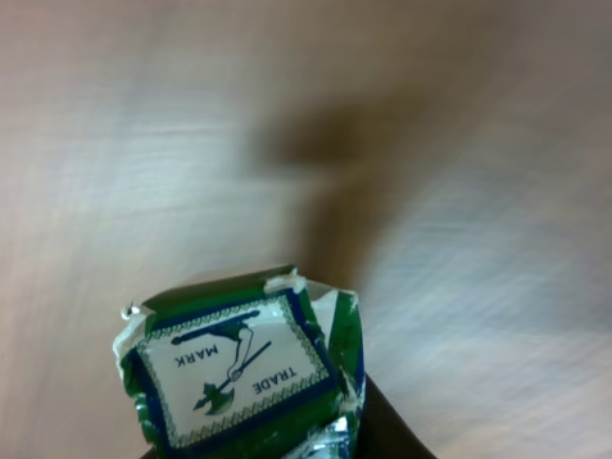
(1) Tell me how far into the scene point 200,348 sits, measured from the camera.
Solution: ~6.0 cm.
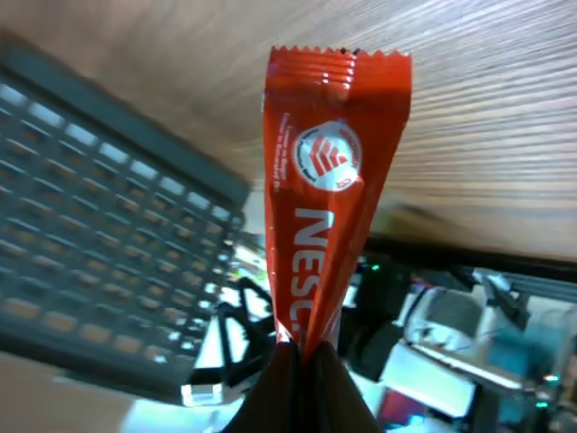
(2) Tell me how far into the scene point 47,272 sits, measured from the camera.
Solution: ~39.7 cm.
